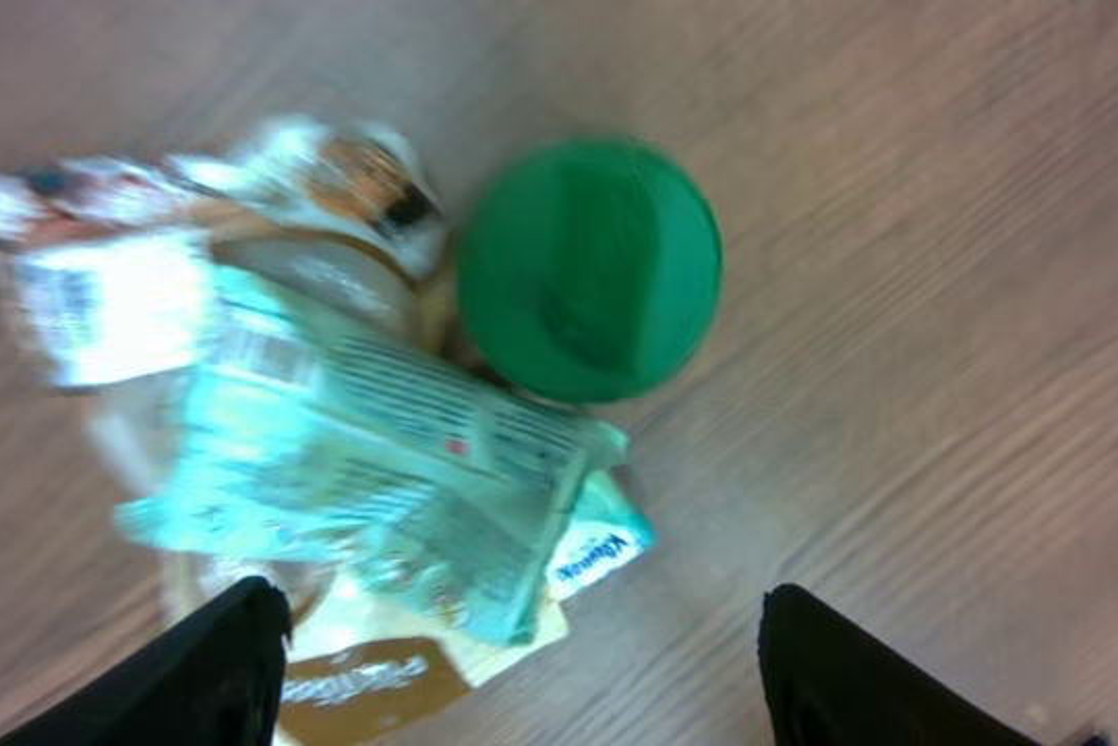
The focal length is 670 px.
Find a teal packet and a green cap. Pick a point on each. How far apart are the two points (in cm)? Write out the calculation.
Teal packet: pixel (371, 465), depth ≈ 18.8 cm
Green cap: pixel (589, 255), depth ≈ 16.4 cm
Offset in the image plane ≈ 8.0 cm
Depth offset = 18.8 − 16.4 = 2.4 cm
Total distance = √(offset in the image plane² + depth offset²) = √(8.0² + 2.4²) = 8.4 cm
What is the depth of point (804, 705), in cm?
8.3
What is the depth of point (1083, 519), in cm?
30.9
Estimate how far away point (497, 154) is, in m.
0.235
